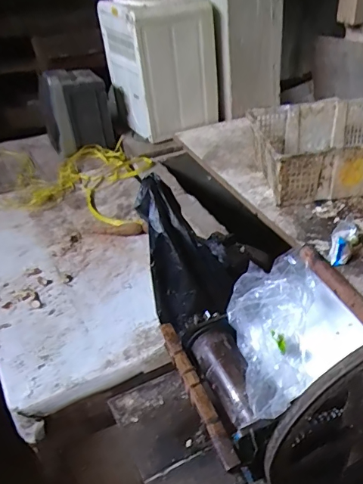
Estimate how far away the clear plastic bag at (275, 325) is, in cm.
52.7
